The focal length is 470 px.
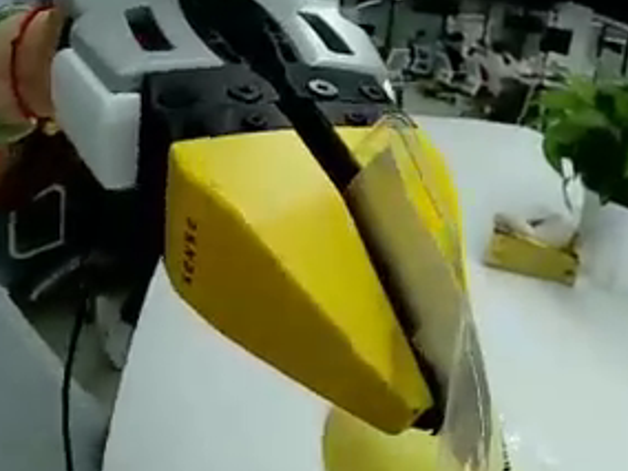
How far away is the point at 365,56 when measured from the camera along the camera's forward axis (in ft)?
0.32

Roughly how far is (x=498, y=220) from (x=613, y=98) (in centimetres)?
24.2

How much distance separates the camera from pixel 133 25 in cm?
8.4

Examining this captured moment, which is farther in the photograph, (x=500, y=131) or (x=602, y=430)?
(x=500, y=131)

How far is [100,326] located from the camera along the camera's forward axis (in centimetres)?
157.3

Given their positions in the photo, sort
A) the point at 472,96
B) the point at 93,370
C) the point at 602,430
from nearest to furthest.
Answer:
the point at 602,430
the point at 93,370
the point at 472,96

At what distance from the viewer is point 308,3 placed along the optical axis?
0.371 feet

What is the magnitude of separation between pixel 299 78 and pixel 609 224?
2.006 ft

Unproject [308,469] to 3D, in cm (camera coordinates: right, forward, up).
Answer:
(-1.0, 32.8, -17.8)

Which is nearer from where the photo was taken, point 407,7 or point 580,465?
point 580,465

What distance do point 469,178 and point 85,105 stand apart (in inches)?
40.53

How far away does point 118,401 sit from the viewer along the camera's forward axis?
15.68 inches

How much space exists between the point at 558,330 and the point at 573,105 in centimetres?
32.6

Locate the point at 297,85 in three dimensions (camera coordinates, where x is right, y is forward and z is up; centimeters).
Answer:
(-0.4, 8.0, 2.6)

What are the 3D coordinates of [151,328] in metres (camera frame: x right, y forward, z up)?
(-0.187, 0.502, -0.096)

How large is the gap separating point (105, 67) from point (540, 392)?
1.460 ft

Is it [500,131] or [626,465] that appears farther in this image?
[500,131]

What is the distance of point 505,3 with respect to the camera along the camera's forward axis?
4.99 meters

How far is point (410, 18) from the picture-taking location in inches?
218.14

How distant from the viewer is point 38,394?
12.41 inches

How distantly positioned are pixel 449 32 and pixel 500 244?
5630 millimetres

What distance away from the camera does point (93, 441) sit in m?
0.35

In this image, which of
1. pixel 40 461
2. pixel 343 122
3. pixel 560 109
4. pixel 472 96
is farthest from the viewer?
pixel 472 96
